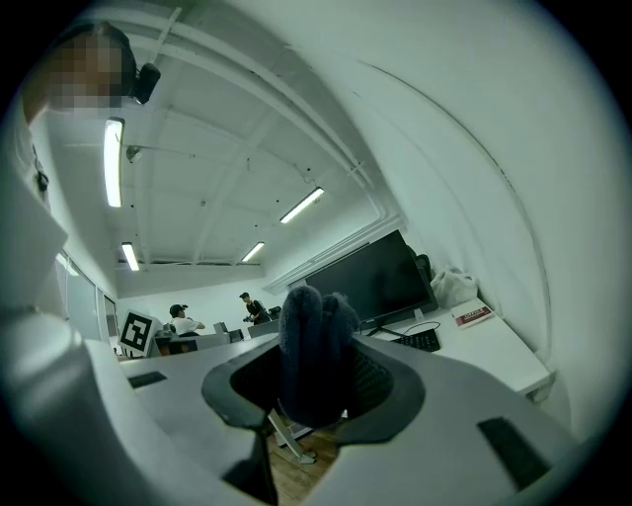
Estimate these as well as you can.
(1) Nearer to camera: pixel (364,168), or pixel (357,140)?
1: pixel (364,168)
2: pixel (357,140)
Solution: 2
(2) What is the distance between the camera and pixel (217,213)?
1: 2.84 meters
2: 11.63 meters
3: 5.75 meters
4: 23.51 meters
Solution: 1
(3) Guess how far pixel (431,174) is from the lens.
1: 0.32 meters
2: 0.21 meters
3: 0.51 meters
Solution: 3
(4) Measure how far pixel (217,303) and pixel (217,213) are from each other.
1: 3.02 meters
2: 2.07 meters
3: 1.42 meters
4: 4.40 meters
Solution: 1
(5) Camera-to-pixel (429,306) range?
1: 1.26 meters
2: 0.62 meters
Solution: 2
